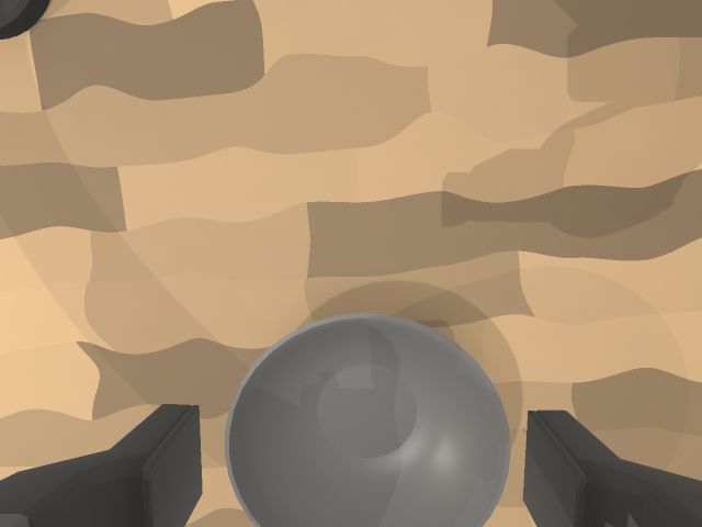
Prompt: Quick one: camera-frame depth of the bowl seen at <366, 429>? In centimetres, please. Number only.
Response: 37.6

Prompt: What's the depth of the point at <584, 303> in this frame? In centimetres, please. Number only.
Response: 35.8

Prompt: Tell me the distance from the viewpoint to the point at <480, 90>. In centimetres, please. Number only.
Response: 33.8

